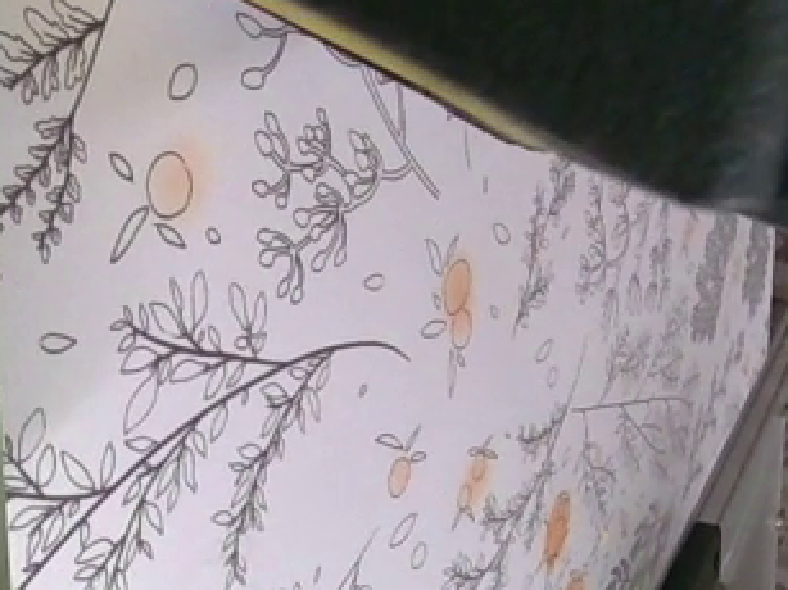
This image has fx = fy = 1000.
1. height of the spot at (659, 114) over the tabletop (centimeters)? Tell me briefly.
Its height is 7.8 centimetres.
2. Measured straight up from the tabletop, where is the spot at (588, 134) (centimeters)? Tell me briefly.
Its height is 7.6 centimetres.
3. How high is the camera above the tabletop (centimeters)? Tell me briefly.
The camera is at 9.0 centimetres.
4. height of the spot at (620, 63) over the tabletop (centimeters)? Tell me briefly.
Its height is 7.7 centimetres.
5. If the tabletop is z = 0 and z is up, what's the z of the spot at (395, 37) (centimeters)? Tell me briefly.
Its height is 7.0 centimetres.
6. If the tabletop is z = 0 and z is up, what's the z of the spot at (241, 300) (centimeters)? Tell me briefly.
It's 0.0 centimetres up.
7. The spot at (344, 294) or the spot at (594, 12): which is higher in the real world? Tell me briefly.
The spot at (594, 12) is higher.
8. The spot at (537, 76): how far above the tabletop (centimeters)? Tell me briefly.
It's 7.4 centimetres up.
